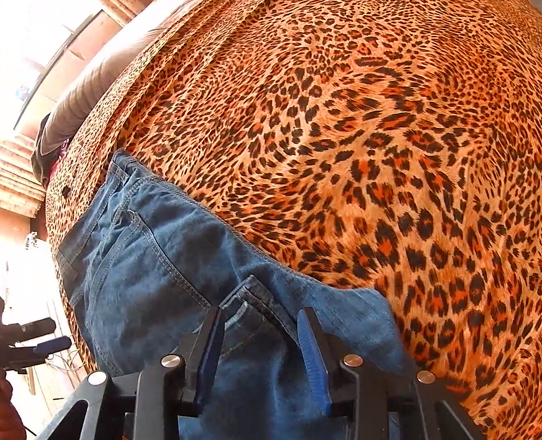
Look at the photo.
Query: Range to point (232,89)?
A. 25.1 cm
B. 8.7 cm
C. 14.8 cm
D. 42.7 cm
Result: A
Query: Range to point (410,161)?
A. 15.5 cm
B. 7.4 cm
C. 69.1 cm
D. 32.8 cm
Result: A
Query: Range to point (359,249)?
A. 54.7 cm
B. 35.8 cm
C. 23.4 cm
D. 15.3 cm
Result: D
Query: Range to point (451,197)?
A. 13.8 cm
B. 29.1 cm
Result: A
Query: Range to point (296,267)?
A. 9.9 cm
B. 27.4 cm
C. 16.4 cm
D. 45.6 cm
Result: C
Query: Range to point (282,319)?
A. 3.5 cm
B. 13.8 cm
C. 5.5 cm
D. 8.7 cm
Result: B
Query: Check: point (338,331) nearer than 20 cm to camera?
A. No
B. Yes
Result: B
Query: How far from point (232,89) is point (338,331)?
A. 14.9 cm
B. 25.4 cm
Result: B
